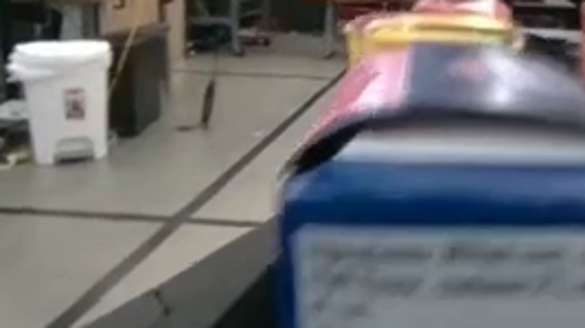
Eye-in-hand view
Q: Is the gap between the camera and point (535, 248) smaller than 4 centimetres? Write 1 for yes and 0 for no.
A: 0
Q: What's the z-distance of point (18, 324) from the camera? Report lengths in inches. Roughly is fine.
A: Maybe 95 inches.
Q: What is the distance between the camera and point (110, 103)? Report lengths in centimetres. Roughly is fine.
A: Its depth is about 439 centimetres.
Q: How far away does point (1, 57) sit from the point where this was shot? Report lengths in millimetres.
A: Roughly 4371 millimetres.
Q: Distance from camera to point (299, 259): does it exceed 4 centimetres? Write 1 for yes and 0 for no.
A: 1
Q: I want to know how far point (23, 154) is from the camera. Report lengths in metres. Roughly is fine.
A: It's about 4.02 metres away.
